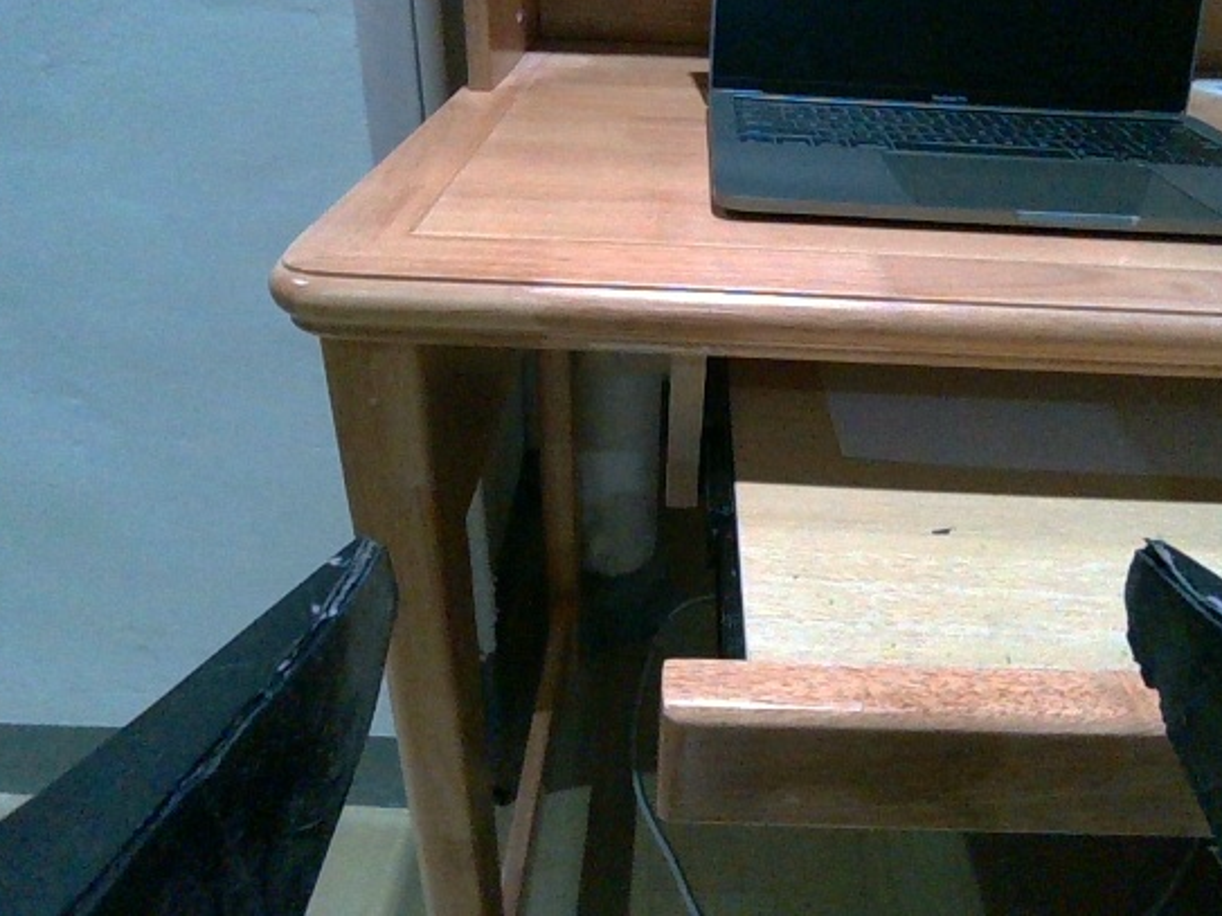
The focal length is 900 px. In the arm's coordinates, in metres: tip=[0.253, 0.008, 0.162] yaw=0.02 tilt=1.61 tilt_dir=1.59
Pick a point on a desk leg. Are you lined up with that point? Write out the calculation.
Desk leg: at (412, 408)
Going straight down, the gripper lands: below the picture
Gap right in the picture ~ -0.111 m
Gap up in the picture ~ 0.231 m
Picture right, in the arm's axes = (cos(yaw), sin(yaw)) = (cos(0.02), sin(0.02)) = (1.000, 0.020)
Picture up, in the arm's axes = (-sin(yaw), cos(yaw)) = (-0.020, 1.000)
Move = gap right * picture right + gap up * picture up = -0.111 * (1.000, 0.020) + 0.231 * (-0.020, 1.000) = (-0.116, 0.229) m
New position = tip + move = (0.253, 0.008) + (-0.116, 0.229) = (0.137, 0.237) m
Distance to move = sqrt((-0.116)**2 + 0.229**2) = 0.257 m
Lined up (within 0.02 m)? 0.257 >= 0.02, so no
